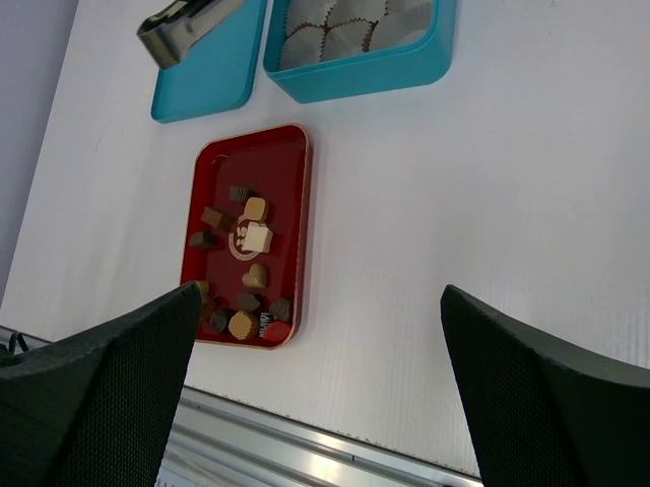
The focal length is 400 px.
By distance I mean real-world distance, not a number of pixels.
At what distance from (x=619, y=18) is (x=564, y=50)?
4.0cm

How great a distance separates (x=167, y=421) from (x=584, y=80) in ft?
1.20

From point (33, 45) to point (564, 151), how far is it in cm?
93.6

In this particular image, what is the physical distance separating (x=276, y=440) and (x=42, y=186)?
660 millimetres

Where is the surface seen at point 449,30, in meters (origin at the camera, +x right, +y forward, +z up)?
(0.110, 0.353, 0.190)

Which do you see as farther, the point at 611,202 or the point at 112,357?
the point at 611,202

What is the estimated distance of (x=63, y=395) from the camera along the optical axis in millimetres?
72

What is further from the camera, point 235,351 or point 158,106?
point 158,106

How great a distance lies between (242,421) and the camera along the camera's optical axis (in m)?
0.41

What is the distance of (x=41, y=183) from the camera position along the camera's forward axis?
733 millimetres

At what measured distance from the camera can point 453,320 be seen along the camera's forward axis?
0.440ft

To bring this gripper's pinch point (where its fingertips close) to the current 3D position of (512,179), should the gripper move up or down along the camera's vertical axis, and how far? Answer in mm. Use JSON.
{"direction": "up", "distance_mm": 70}

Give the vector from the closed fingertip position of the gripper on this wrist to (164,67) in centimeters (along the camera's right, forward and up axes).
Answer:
(-10.0, 10.1, 12.9)

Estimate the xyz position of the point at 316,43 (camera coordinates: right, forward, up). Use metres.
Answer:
(-0.011, 0.426, 0.215)

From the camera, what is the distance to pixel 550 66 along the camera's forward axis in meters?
0.33

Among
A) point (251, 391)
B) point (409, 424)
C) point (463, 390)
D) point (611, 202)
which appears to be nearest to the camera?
point (463, 390)

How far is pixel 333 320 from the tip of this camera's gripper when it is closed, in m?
0.24

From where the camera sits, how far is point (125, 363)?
0.306 ft

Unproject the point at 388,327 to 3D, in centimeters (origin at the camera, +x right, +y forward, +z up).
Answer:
(5.5, 35.1, -7.4)

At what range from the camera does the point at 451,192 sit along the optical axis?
34.6 cm

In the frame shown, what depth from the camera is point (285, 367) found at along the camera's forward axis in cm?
39.5

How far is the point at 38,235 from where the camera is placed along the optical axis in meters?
0.70

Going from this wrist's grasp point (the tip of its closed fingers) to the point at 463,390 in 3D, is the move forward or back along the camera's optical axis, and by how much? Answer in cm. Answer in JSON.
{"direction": "back", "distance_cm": 2.5}

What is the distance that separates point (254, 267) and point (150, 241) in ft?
0.65

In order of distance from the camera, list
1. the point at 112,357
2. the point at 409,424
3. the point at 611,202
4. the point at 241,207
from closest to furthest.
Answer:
the point at 112,357 → the point at 611,202 → the point at 409,424 → the point at 241,207

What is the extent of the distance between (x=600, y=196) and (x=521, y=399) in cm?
26.6

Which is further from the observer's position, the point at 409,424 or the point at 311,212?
the point at 311,212
